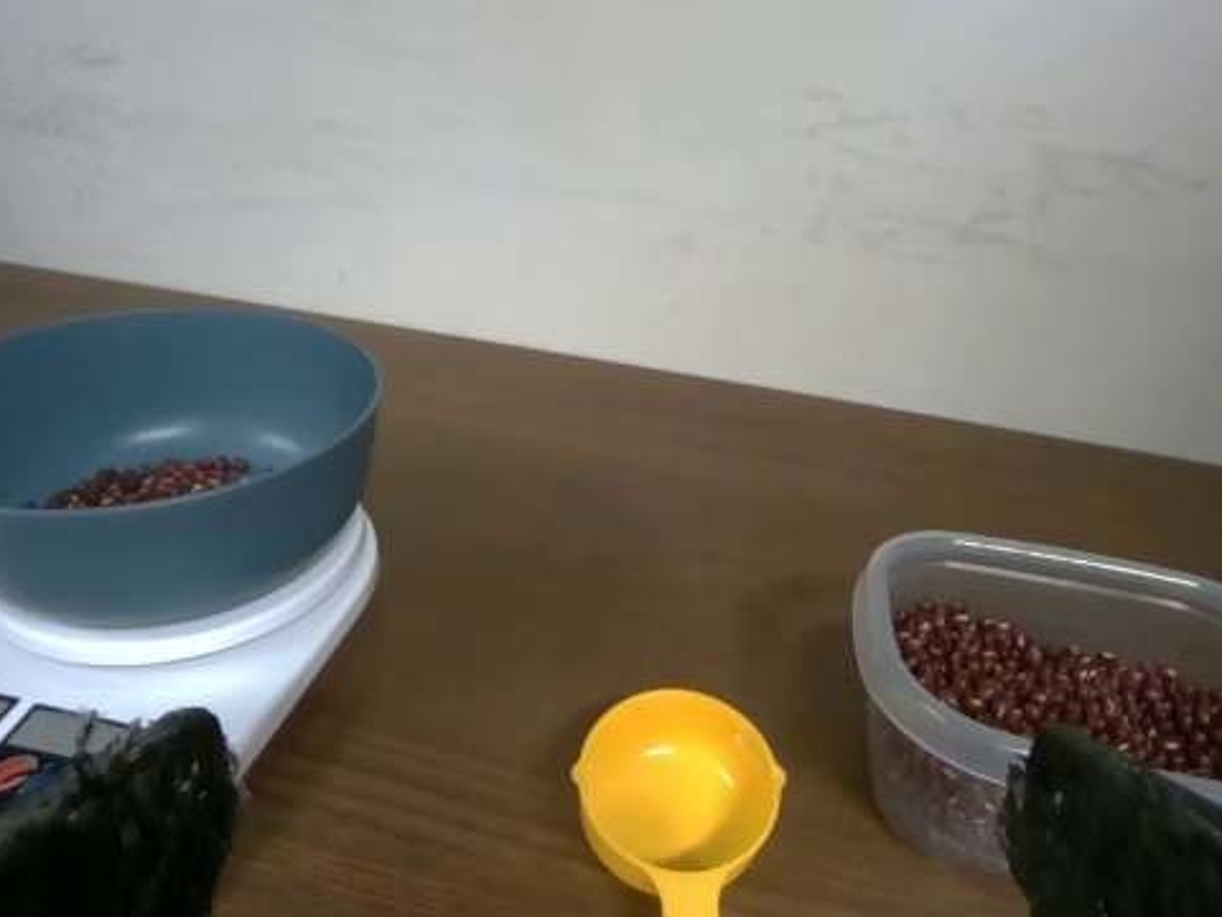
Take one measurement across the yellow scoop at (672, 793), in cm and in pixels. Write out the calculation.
Physical size ≈ 6.6 cm
Opposite edges: (589, 739), (757, 849)
Size in pixels = sqrt((757 - 589)^2 + (849 - 739)^2) = 201 px
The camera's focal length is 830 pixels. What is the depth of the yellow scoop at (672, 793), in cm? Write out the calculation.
Depth = focal length * physical size / size in pixels = 830 * 6.6 / 201 = 27.3 cm
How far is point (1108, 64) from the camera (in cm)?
48.9
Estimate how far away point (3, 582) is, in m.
0.261
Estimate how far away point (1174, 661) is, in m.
0.320
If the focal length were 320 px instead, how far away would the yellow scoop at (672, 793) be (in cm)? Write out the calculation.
Depth = focal length * physical size / size in pixels = 320 * 6.6 / 201 = 10.5 cm
